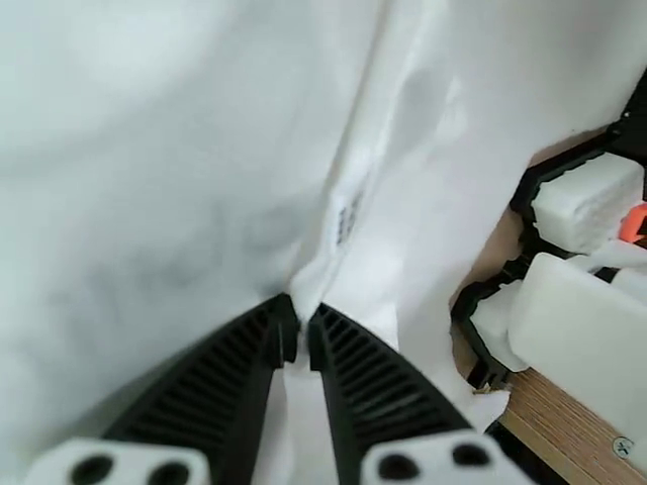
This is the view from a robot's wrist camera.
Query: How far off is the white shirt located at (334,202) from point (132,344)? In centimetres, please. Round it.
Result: ~6 cm
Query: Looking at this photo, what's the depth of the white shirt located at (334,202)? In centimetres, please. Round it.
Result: ~13 cm
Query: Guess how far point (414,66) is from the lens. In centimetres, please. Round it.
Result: ~12 cm
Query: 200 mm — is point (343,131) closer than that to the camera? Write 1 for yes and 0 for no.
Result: 1
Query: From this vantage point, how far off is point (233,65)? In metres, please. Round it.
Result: ~0.10 m
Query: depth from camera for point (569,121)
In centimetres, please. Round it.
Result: ~18 cm
